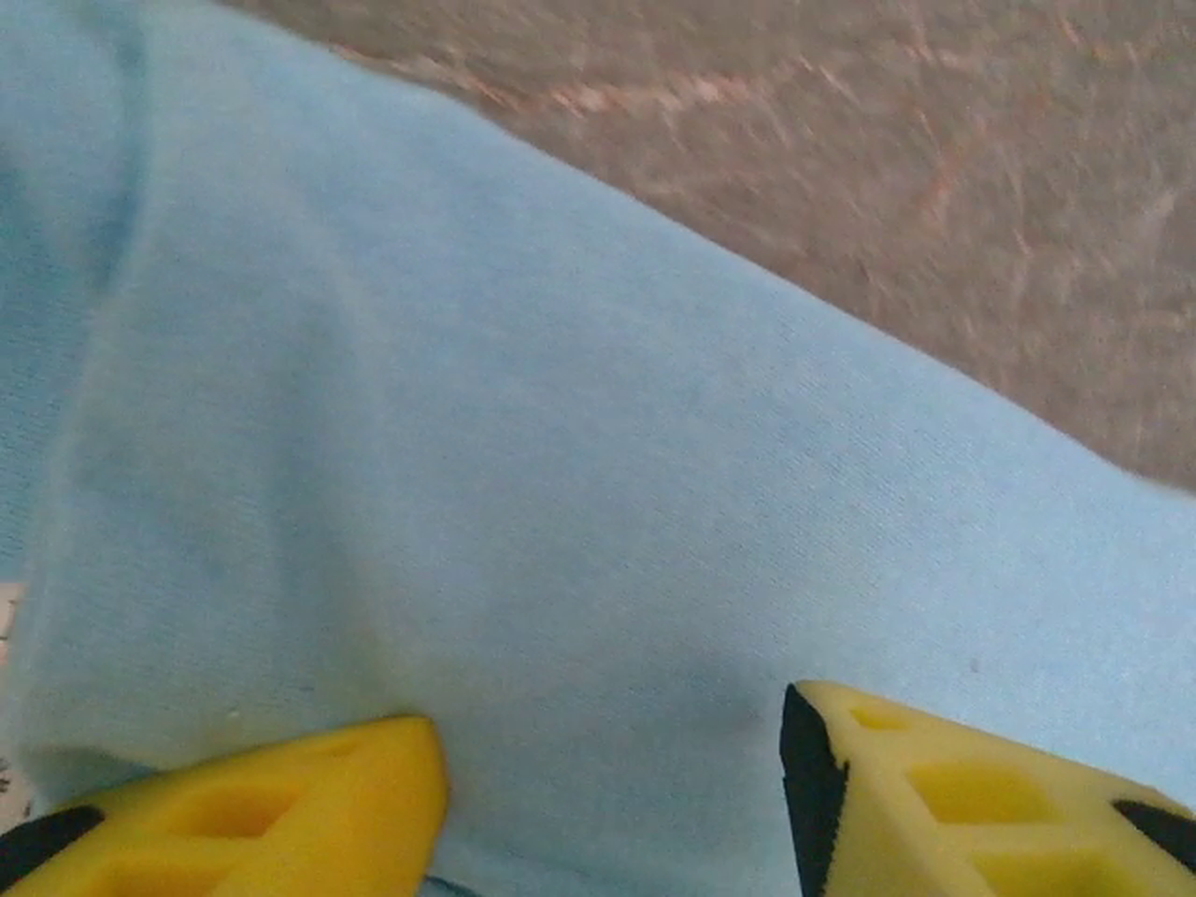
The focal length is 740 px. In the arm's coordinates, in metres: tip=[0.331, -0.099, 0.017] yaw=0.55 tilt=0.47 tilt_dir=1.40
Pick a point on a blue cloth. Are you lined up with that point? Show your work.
Blue cloth: pixel (559, 468)
Going straight down, the gripper lands at: (589, 709)
Error right in the image ≈ -0.003 m
Error up in the image ≈ 0.033 m
Image right, in the arm's axes = (cos(yaw), sin(yaw)) = (cos(0.55), sin(0.55)) = (0.853, 0.523)
Image up, in the arm's axes = (-sin(yaw), cos(yaw)) = (-0.523, 0.853)
Move = error right × image right + error up × image up = -0.003 × (0.853, 0.523) + 0.033 × (-0.523, 0.853) = (-0.020, 0.027) m
Target = tip + move = (0.331, -0.099) + (-0.020, 0.027) = (0.311, -0.072) m
Length of the move = √((-0.020)² + 0.027²) = 0.034 m
Lined up (within 0.02 m)? 0.034 ≥ 0.02, so no
